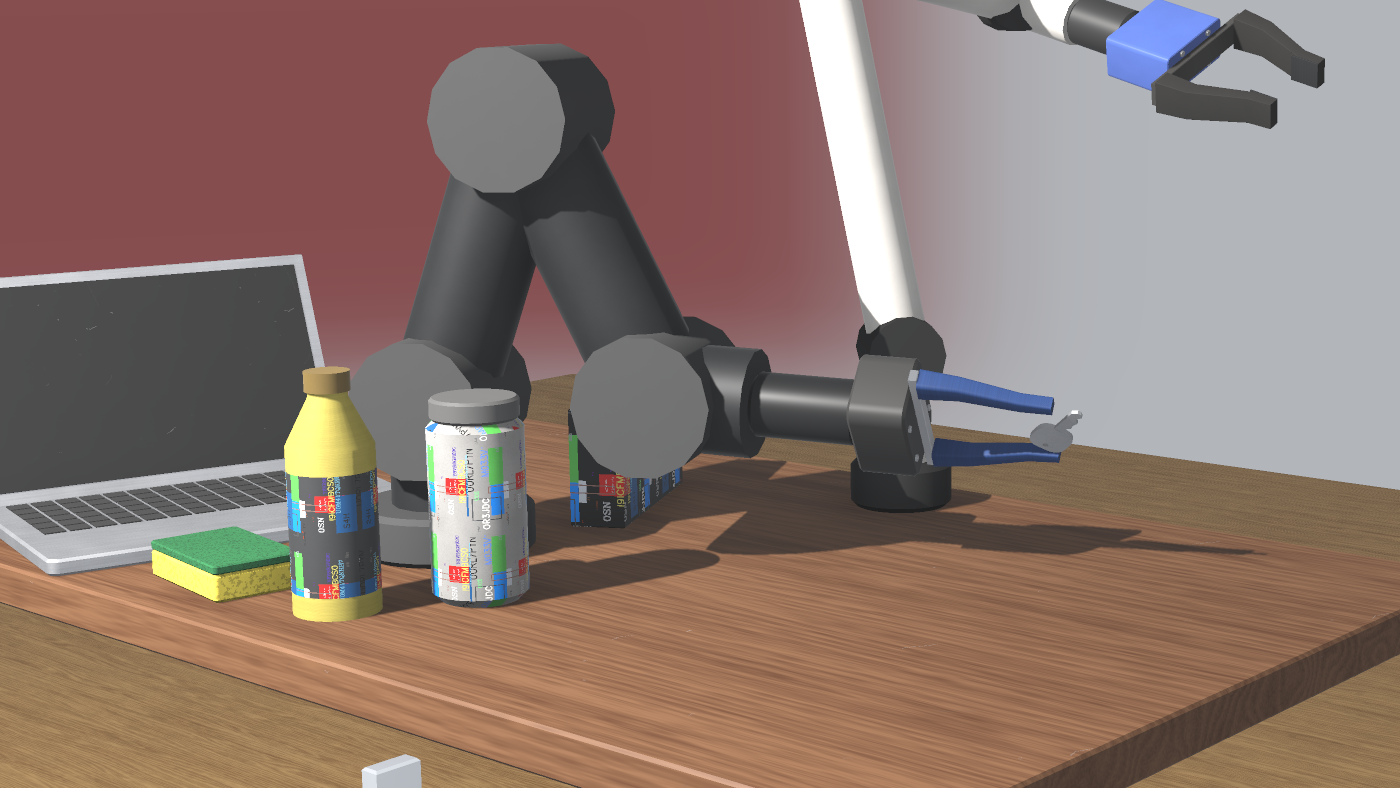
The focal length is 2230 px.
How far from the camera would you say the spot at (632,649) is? The camera is 1.36 meters from the spot at (632,649).
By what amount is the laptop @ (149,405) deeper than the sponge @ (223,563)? About 0.33 meters further away.
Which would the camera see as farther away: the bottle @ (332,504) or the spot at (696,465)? The spot at (696,465) sits farther back.
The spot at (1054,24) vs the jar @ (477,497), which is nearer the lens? The closer one is the jar @ (477,497).
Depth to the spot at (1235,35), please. I'd estimate 1.78 meters.
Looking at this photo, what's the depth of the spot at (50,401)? Close to 1.77 meters.
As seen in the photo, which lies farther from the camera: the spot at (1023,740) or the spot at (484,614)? The spot at (484,614) is the farther one.
